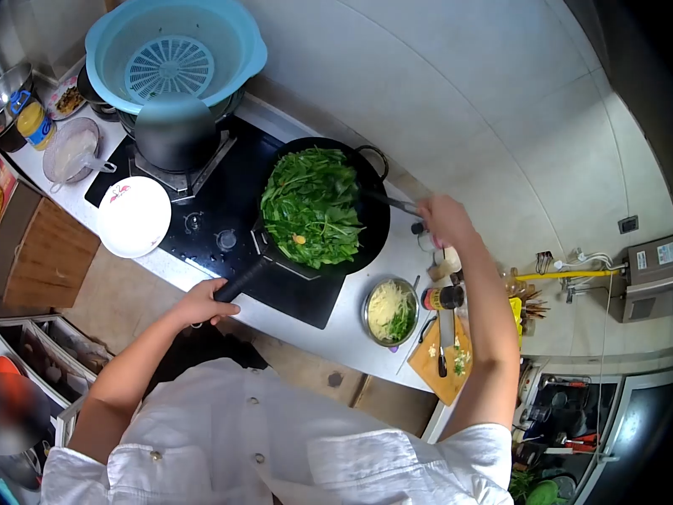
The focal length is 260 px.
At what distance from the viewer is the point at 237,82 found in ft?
1.15

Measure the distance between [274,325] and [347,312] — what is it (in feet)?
0.68

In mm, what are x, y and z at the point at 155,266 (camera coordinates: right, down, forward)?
(-429, 36, 503)

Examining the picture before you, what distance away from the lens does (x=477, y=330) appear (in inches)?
12.95

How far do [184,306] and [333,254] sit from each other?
346mm

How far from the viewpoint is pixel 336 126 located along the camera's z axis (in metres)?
0.65

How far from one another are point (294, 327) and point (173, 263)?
13.65 inches

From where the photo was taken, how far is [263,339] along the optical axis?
127.2cm

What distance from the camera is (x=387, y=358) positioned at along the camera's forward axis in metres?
0.77

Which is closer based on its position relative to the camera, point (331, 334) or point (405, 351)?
point (331, 334)

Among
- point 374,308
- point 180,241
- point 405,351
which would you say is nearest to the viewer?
point 180,241

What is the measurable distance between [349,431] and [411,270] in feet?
2.32

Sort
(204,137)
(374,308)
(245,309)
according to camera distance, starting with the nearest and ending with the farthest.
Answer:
(204,137) → (245,309) → (374,308)

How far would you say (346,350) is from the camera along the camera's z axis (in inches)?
27.73

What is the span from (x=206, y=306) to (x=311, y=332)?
354mm

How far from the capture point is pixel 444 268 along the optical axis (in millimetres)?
868

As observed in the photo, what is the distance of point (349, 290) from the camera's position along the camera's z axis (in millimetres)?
729

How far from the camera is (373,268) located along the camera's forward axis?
793 mm

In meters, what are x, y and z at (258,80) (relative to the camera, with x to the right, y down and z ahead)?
(-0.208, -0.490, 0.592)

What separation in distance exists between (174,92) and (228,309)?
43.4cm

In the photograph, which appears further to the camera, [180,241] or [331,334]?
[331,334]

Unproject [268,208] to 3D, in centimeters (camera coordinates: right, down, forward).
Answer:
(-14.6, -9.6, 53.9)
